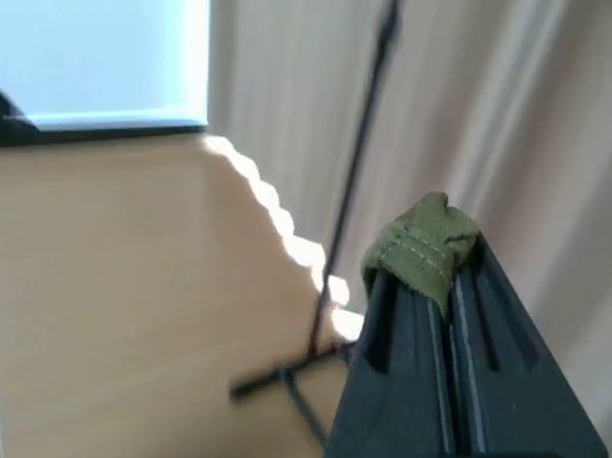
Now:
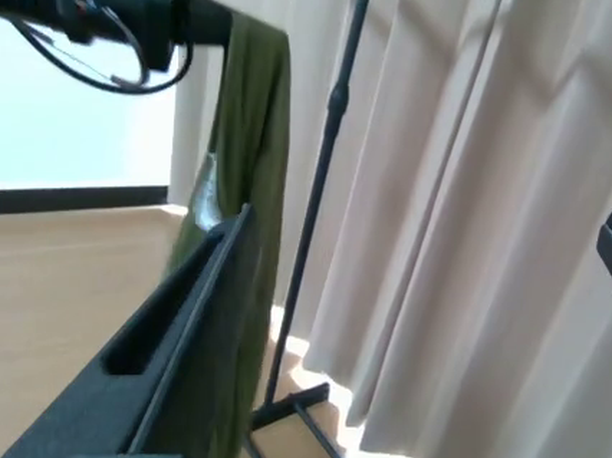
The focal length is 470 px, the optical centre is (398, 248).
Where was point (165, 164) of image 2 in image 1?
[202, 91]
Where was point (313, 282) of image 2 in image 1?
[357, 223]
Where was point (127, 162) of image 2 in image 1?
[159, 93]
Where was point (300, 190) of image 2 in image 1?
[342, 125]
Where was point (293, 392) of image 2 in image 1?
[334, 337]
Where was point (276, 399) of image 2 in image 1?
[319, 346]
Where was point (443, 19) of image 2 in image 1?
out of view
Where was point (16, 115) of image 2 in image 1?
[44, 44]
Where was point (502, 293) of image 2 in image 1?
[568, 245]
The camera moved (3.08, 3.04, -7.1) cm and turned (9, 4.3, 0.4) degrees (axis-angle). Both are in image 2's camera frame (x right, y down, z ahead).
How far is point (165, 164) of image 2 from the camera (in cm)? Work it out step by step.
Same point in image 1: (202, 91)
Lens distortion: small
With the camera's turn undone = (202, 91) rotated by (-9, -4.3, -0.4) degrees = (167, 167)
Parallax in y = 167 - 164 = 3 px, too small to triangulate
Estimated depth ≈ 179.4 cm
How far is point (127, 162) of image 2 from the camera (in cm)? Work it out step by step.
Same point in image 1: (159, 93)
Lens distortion: small
With the camera's turn undone = (159, 93) rotated by (-9, -4.3, -0.4) degrees = (122, 169)
Parallax in y = 169 - 162 = 7 px, too small to triangulate
Estimated depth ≈ 171.8 cm
